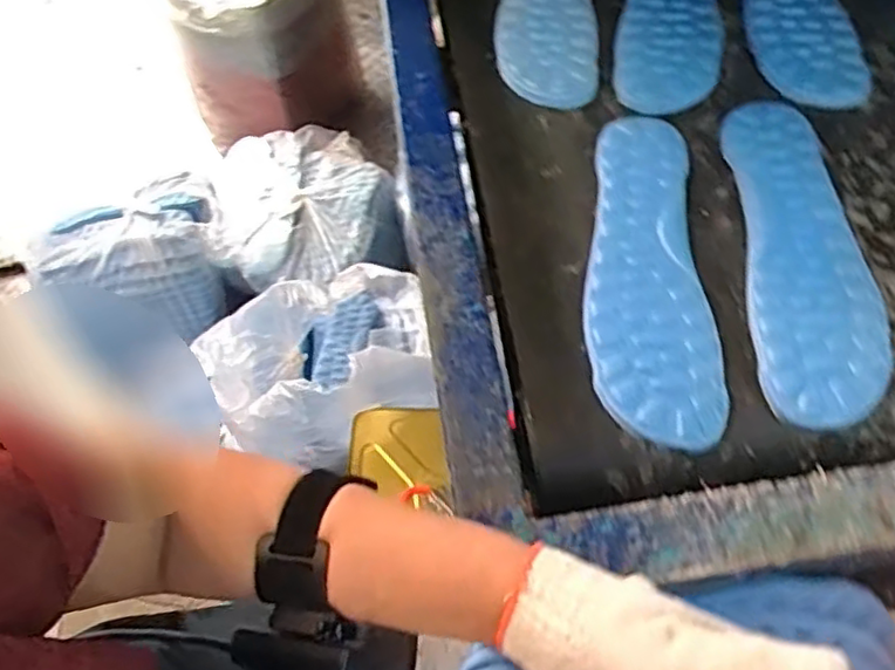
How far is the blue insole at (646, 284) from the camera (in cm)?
49.5
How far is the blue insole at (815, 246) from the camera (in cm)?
49.3
